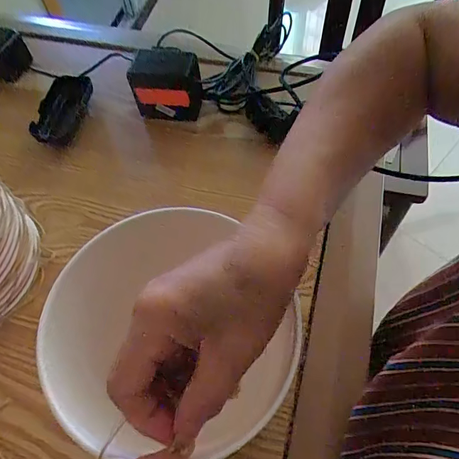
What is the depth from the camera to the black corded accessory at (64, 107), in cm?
52.7
